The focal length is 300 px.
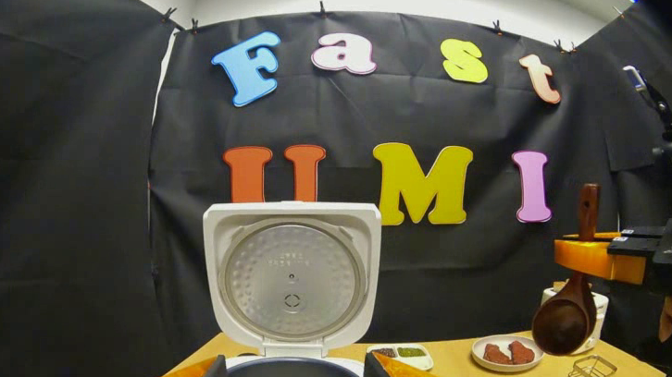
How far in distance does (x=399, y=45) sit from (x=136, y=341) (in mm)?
1459

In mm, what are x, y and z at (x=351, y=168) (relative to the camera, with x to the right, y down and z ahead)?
(47, -70, 903)

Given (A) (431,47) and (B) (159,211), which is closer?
(B) (159,211)

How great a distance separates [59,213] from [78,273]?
0.630ft

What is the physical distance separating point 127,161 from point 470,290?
1.20 metres

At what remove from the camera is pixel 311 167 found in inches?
35.70

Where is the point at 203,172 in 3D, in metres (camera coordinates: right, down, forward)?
(-0.427, -0.071, 0.894)

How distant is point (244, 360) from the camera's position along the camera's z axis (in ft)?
1.13

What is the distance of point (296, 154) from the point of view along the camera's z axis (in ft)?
2.99

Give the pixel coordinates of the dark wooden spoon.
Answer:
(570, 313)

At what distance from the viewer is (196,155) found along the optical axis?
898 mm

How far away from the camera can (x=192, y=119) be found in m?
0.92

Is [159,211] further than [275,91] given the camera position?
No

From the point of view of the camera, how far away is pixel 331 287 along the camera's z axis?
1.240ft

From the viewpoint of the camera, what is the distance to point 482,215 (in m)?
0.89

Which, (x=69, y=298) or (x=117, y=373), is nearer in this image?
(x=69, y=298)

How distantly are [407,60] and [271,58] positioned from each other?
478 millimetres

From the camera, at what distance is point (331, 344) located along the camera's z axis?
1.241 feet
